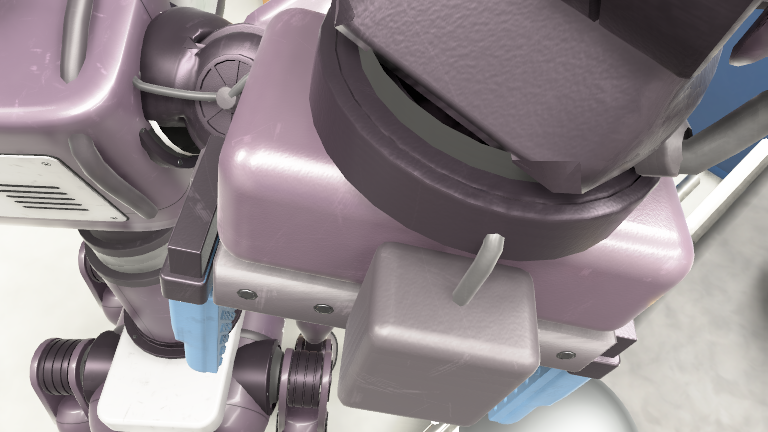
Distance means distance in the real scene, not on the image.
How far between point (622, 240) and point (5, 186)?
491mm

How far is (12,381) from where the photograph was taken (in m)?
1.49

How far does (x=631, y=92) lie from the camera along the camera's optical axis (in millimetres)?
77

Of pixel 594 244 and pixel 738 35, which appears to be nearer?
pixel 594 244

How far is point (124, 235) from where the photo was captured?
706 mm

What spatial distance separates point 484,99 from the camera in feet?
0.28

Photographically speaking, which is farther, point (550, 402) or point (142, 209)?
point (142, 209)

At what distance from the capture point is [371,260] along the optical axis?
0.12 metres

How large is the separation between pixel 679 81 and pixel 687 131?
2.6 centimetres

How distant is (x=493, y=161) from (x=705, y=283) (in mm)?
743

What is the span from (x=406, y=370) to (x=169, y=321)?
0.83 meters

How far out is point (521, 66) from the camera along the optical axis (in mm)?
83

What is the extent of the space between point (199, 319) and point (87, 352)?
0.95m

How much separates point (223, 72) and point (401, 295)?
1.089 ft

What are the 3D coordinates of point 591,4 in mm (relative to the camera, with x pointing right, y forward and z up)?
(25, 69, 25)

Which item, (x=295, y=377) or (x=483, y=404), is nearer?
(x=483, y=404)

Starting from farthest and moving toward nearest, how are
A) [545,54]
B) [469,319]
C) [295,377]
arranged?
[295,377], [469,319], [545,54]

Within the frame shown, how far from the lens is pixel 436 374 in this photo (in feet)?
0.34

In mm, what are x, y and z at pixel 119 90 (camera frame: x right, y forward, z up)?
(-176, 382, 83)

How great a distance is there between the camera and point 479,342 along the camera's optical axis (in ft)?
0.33

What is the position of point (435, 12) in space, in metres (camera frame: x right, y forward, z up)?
(0.008, 0.087, 0.031)

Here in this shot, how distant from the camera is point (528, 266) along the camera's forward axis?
0.11 metres

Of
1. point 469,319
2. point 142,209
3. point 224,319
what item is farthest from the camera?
point 142,209
